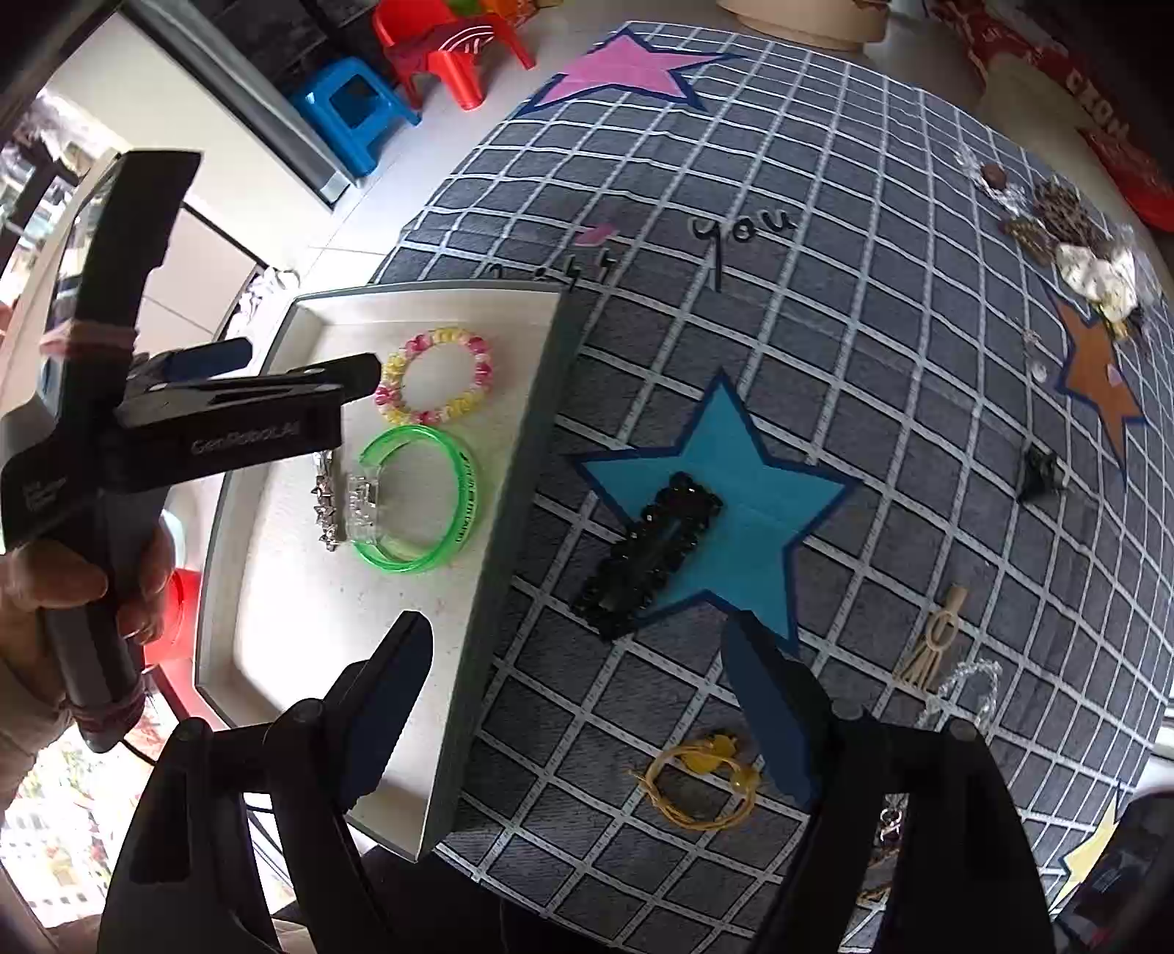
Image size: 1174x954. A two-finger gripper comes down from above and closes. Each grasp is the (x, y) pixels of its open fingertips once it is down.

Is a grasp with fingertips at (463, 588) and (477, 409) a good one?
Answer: No

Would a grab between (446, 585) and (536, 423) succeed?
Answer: No

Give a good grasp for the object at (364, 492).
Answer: [[386, 582], [435, 419]]

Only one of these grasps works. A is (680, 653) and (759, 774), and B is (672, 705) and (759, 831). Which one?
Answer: B

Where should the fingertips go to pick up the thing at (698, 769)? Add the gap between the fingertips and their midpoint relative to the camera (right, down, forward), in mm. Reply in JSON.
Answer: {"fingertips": [[671, 728], [731, 831]], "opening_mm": 66, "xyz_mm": [59, 130, 173]}

